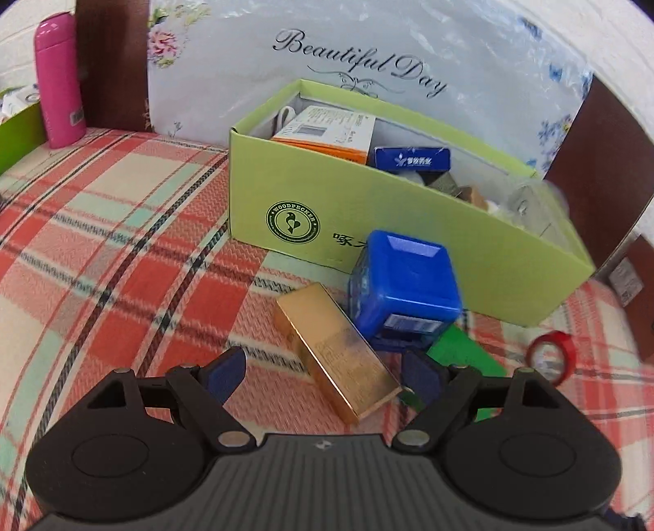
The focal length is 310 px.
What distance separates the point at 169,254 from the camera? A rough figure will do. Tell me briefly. Relative to the camera, the point at 169,254 sits at a depth of 20cm.
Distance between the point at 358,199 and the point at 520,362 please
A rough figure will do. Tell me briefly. Measured in 3D, the distance from the point at 358,199 to the point at 520,362 is 19cm.
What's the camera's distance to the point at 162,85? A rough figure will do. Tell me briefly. The camera is separated from the point at 162,85 by 27cm.
